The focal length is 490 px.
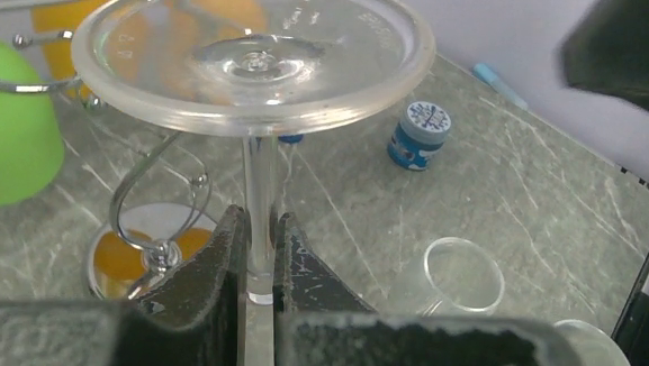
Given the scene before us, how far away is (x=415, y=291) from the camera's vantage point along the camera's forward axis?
0.343m

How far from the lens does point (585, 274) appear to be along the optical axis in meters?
0.610

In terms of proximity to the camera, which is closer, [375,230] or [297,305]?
[297,305]

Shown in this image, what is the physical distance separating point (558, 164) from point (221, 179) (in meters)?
0.498

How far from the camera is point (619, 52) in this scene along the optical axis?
14.1 centimetres

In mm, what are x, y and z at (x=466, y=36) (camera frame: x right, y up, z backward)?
(252, 263, -877)

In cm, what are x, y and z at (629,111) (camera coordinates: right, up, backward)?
(46.7, 11.1, -77.3)

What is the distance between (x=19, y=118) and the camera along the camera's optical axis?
0.875ft

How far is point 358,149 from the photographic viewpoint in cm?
65.9

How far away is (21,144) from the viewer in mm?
276

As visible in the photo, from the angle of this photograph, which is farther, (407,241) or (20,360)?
(407,241)

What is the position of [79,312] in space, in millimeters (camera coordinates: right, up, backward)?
(-17, -9, -33)

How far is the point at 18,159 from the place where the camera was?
0.920 feet

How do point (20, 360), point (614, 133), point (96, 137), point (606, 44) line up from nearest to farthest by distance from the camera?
point (20, 360)
point (606, 44)
point (96, 137)
point (614, 133)

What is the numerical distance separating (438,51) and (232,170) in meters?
0.528

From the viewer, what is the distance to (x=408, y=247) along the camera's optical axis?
22.52 inches

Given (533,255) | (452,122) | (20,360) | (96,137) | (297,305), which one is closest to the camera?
(20,360)

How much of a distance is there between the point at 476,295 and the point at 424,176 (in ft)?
1.038

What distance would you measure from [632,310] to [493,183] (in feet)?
0.700

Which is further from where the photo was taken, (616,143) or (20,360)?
(616,143)

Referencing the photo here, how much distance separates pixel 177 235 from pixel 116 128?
0.193 meters

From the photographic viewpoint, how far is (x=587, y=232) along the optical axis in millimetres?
660

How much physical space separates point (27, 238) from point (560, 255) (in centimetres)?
60.7
